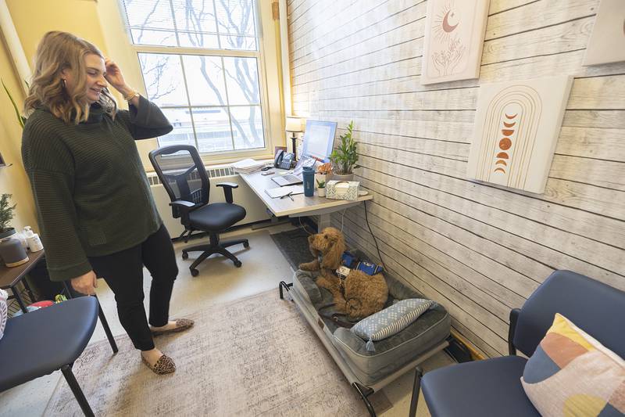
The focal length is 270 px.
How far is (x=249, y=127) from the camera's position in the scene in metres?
3.30

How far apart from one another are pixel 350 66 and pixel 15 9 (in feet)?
8.94

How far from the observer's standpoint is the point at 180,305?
81.9 inches

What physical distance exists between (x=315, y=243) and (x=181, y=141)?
2.16m

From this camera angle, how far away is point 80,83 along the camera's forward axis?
40.2 inches

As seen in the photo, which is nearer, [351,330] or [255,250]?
[351,330]

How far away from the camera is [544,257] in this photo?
1.10 meters

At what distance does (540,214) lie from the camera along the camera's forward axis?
1086mm

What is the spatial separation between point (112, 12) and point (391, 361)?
3494mm

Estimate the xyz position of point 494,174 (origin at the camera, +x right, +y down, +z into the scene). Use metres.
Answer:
(0.80, -0.15, 1.18)

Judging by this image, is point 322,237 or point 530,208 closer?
point 530,208

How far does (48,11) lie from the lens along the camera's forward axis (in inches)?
88.1

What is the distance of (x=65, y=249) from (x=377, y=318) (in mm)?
1439

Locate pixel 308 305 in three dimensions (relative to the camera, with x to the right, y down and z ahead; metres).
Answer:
(-0.02, 0.64, 1.79)

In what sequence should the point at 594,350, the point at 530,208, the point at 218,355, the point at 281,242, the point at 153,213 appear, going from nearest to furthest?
1. the point at 594,350
2. the point at 530,208
3. the point at 153,213
4. the point at 218,355
5. the point at 281,242

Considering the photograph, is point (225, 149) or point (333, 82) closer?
point (333, 82)

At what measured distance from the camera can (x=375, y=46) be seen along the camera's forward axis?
1.78 metres

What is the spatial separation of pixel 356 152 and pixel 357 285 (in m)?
1.03

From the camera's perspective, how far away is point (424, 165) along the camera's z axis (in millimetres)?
1567

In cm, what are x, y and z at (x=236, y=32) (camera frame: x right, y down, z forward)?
(-83, -192, 293)

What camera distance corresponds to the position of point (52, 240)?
1.05 m

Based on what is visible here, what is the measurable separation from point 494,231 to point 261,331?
1.50 metres

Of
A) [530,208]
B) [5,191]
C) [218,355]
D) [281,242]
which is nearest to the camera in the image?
[530,208]
